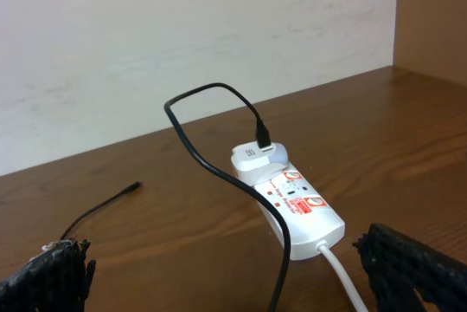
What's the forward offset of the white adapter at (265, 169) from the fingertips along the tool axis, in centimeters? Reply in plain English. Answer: The axial distance from the jaws to the white adapter at (265, 169) is 23.4 cm.
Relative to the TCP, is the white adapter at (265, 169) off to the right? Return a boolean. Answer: true
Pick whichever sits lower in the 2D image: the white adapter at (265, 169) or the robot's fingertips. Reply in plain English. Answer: In the 2D image, the robot's fingertips appear lower than the white adapter at (265, 169).
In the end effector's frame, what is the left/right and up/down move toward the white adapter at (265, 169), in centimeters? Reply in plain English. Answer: To center the white adapter at (265, 169) on the tool axis, the gripper moves 6.1 cm right and 8.8 cm down.
